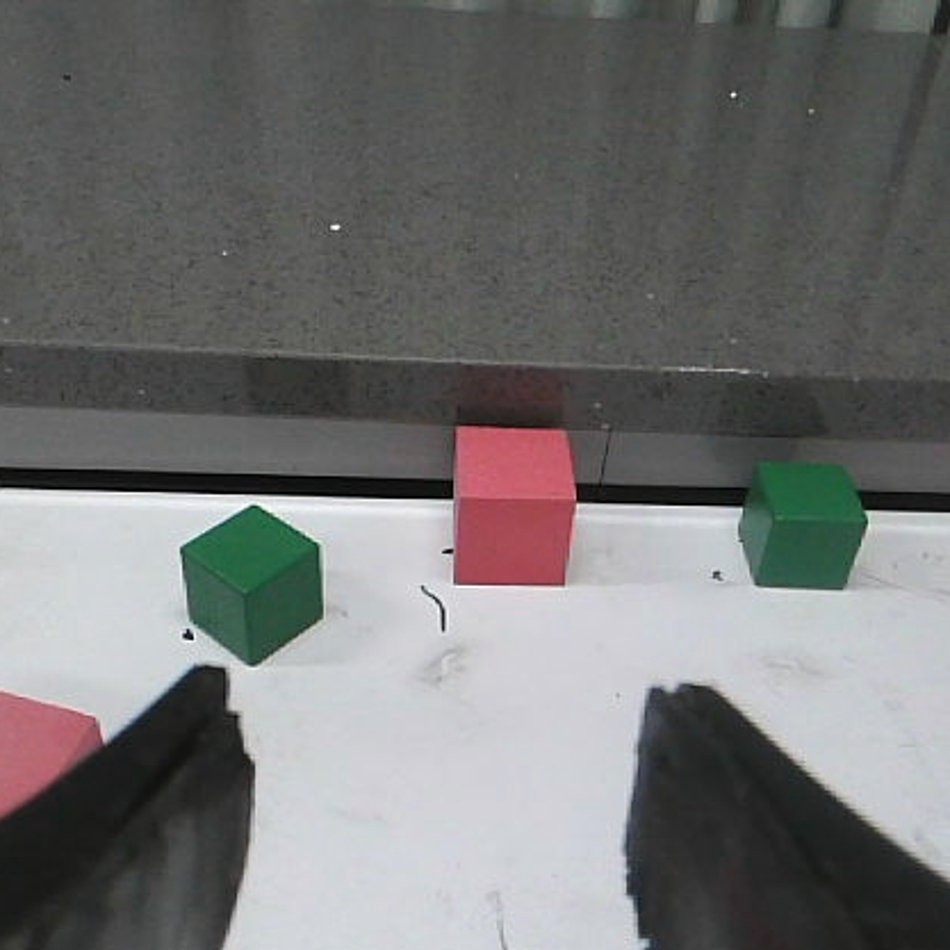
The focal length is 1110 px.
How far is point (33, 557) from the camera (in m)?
0.591
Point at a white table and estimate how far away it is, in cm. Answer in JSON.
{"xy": [486, 821], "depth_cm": 47.7}
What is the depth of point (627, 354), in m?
0.596
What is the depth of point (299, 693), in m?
0.527
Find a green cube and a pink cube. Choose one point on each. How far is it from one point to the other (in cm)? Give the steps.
Green cube: at (254, 582), depth ~ 51.4 cm
Pink cube: at (513, 506), depth ~ 55.3 cm
Difference in the image plane ~ 12.6 cm
Depth difference = 55.3 - 51.4 = 3.9 cm
Distance = sqrt(difference in the image plane**2 + depth difference**2) = sqrt(12.6**2 + 3.9**2) = 13.2 cm
